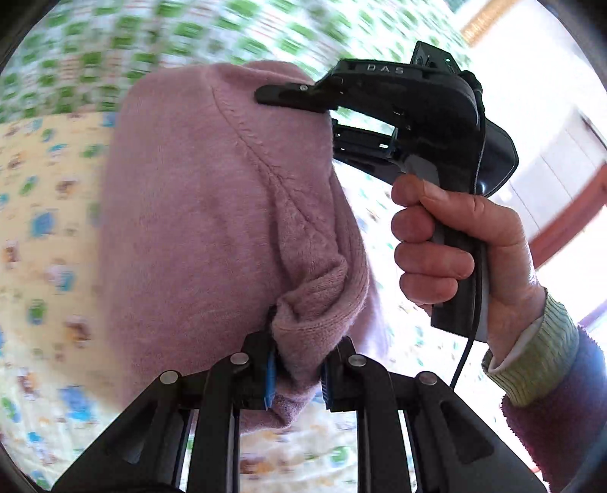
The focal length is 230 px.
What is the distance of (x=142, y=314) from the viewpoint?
10.8 centimetres

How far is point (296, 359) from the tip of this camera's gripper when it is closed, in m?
0.05

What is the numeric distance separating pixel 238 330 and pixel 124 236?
89 millimetres

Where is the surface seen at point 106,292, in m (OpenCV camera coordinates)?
(-0.114, 0.022, 0.103)

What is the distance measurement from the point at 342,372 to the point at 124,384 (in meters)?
0.13

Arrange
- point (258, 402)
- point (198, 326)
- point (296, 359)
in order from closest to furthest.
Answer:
point (258, 402)
point (296, 359)
point (198, 326)

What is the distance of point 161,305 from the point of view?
111 mm

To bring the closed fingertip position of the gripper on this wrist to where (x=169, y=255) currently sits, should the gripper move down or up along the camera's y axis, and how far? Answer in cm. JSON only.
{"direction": "up", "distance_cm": 3.4}

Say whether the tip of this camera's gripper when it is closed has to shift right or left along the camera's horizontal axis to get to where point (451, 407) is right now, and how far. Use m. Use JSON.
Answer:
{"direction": "right", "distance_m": 0.045}

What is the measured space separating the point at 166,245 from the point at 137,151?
77mm

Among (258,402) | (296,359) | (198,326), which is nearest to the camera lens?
(258,402)

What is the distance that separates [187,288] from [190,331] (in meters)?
0.02

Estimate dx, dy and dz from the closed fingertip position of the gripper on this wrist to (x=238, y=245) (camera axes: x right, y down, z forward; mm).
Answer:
(-33, -40, -4)

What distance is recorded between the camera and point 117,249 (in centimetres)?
10.9

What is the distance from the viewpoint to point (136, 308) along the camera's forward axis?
0.352 ft

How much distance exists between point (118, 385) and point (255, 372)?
10.7 centimetres

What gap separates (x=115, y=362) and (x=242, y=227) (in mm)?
116

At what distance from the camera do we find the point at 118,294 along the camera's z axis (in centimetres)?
10.5

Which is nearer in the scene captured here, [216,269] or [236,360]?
[236,360]

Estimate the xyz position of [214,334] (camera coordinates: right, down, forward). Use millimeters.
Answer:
(-45, 42, 113)

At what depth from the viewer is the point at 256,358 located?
7.7 cm

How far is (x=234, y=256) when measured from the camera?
12.5cm

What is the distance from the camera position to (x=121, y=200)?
0.11 m

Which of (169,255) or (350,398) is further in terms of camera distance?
(169,255)

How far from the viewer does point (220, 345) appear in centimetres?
11.2

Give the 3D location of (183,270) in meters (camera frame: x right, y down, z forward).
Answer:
(-0.063, 0.009, 0.117)

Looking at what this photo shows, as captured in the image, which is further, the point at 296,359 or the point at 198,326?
the point at 198,326
